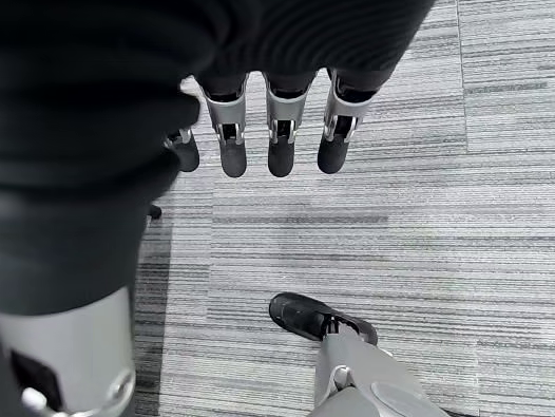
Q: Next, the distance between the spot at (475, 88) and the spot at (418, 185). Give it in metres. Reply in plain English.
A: Between the spot at (475, 88) and the spot at (418, 185), the distance is 0.191 metres.
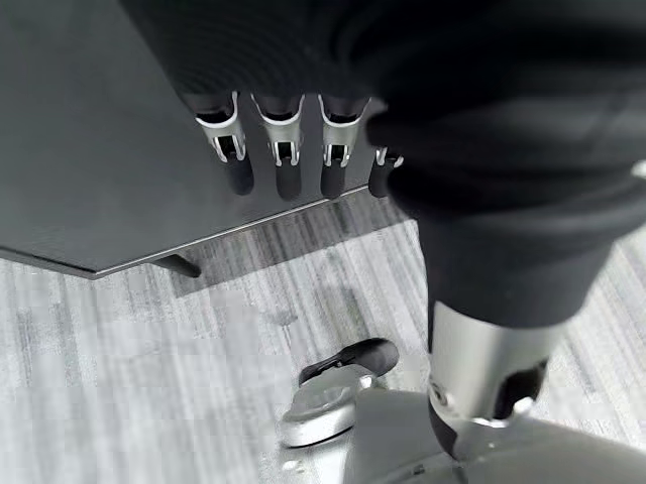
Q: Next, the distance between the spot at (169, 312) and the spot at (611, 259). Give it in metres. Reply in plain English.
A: Between the spot at (169, 312) and the spot at (611, 259), the distance is 0.914 metres.
